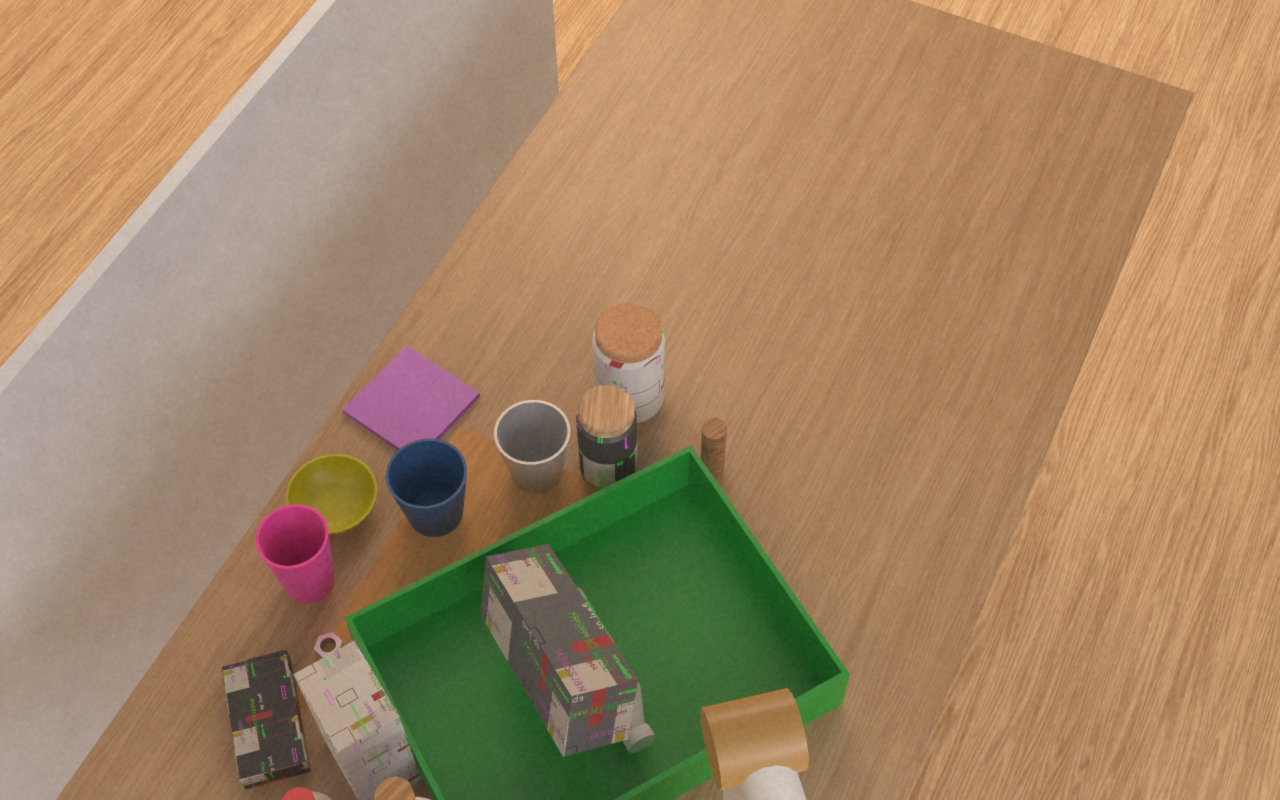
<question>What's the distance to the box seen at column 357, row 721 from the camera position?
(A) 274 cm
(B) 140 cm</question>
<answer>B</answer>
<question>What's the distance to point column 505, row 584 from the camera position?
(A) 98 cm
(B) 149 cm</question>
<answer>B</answer>
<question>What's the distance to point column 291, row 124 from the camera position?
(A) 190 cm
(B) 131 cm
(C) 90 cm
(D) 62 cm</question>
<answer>A</answer>
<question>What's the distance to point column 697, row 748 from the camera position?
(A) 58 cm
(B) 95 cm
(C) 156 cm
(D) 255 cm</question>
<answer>C</answer>
